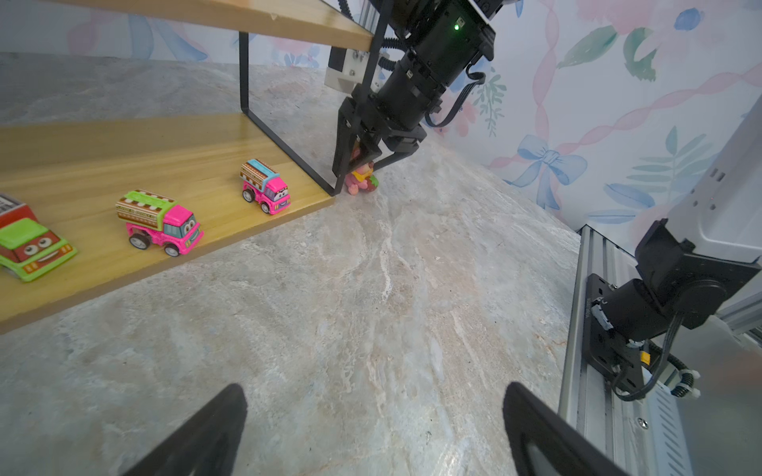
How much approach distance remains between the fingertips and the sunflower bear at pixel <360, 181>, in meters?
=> Approx. 0.306 meters.
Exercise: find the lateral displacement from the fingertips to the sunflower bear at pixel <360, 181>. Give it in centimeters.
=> Looks like 1.6 centimeters to the left.
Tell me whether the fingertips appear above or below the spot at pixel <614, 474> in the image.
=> The fingertips appear above the spot at pixel <614, 474> in the image.
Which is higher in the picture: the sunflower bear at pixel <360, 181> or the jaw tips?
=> In the picture, the sunflower bear at pixel <360, 181> appears higher than the jaw tips.
